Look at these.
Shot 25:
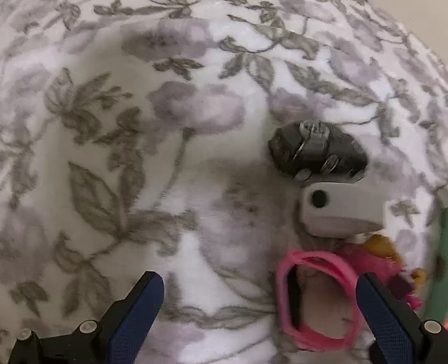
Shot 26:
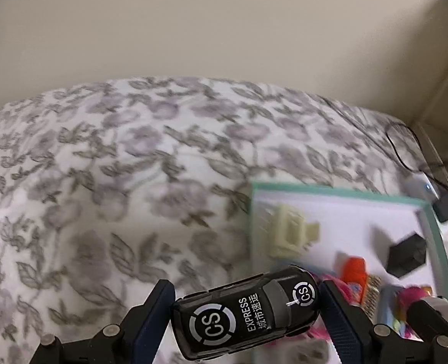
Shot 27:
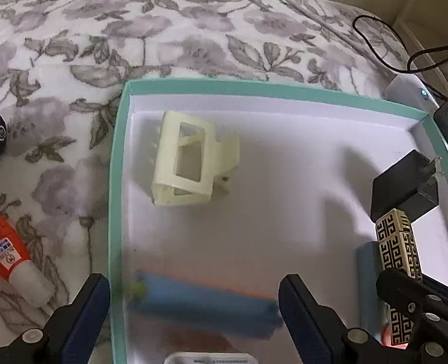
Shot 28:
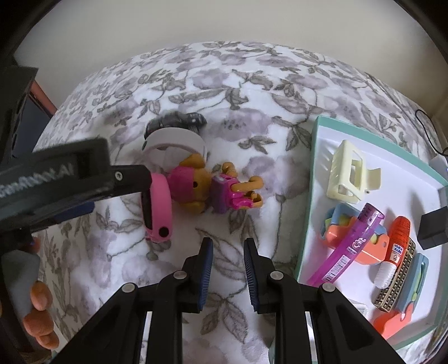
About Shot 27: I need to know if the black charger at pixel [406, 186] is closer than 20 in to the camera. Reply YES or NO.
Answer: YES.
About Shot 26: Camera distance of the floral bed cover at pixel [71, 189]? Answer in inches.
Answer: The depth is 11 in.
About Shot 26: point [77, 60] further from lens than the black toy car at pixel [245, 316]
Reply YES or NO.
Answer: YES.
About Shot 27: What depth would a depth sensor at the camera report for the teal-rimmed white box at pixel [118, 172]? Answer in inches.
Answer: 6 in.
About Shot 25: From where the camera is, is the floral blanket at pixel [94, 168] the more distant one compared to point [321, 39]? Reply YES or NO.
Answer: NO.
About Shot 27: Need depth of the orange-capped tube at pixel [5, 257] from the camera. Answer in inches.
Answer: I'd say 5 in.
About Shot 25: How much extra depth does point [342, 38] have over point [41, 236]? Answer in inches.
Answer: Estimated 3 in.
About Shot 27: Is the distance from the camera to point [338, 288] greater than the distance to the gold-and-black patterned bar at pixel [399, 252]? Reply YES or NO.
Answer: YES.
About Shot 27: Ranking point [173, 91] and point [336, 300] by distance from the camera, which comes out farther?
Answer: Point [173, 91] is deeper.
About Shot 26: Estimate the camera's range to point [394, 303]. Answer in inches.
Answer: 7 in.
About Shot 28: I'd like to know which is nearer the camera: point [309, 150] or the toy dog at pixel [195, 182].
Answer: The toy dog at pixel [195, 182] is closest.
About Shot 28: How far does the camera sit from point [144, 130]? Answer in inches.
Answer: About 8 in from the camera.
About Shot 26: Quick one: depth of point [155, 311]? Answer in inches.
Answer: Its depth is about 3 in.
